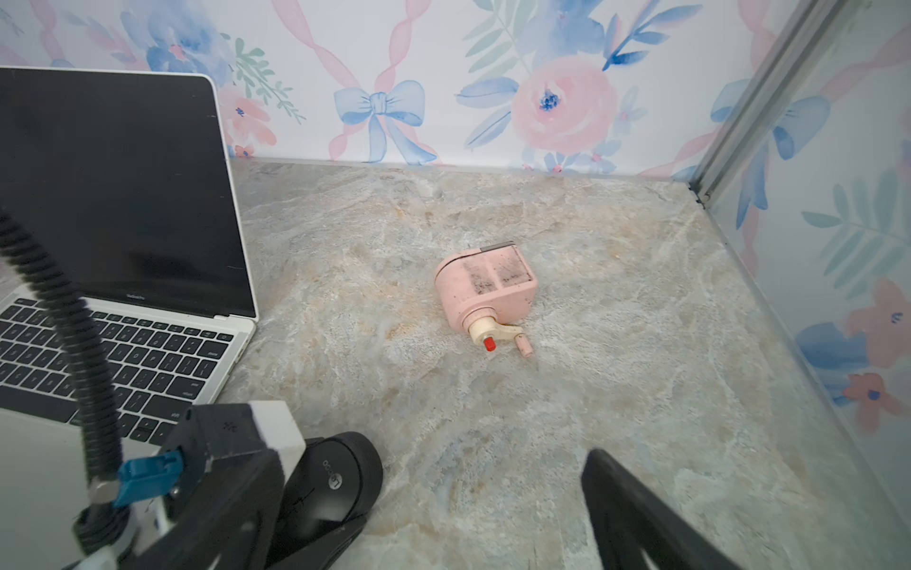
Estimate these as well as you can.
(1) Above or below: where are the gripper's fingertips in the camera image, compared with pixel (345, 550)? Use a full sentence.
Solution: The gripper's fingertips appear above pixel (345, 550) in the camera image.
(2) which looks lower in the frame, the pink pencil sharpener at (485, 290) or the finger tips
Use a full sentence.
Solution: In the frame, the finger tips appear lower than the pink pencil sharpener at (485, 290).
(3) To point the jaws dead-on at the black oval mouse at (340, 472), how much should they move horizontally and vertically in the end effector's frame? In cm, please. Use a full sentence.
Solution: Depth aside, aligning with the black oval mouse at (340, 472) needs a move of 6.8 cm to the left and 12.3 cm down.
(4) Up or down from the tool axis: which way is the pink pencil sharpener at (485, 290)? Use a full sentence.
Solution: For pointing at the pink pencil sharpener at (485, 290), the required vertical shift in the tool frame is down.
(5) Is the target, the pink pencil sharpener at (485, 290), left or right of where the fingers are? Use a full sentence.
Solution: With respect to the fingers, the pink pencil sharpener at (485, 290) is located on the right.
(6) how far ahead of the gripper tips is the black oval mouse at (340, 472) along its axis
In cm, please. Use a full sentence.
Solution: The approach-axis offset between the TCP and the black oval mouse at (340, 472) is 8.3 cm.
